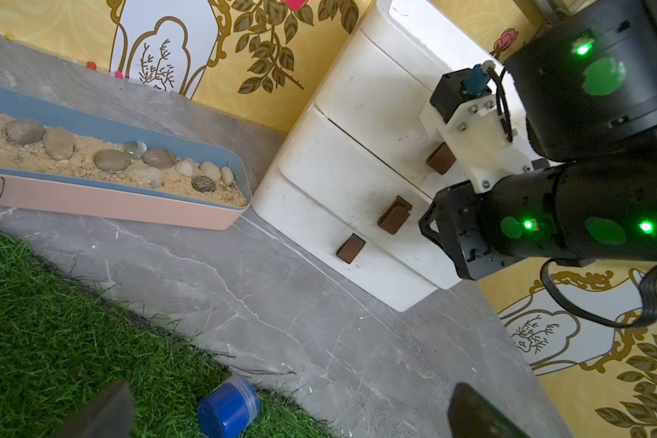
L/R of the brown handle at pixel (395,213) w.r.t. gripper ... Right.
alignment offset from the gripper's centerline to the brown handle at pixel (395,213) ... 125 millimeters right and 75 millimeters down.
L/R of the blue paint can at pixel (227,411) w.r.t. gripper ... Left.
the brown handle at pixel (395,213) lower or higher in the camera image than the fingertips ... Higher.
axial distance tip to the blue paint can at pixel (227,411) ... 81 millimeters.
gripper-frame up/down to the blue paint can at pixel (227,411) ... 125 millimeters down.
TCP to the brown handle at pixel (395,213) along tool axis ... 268 millimeters.
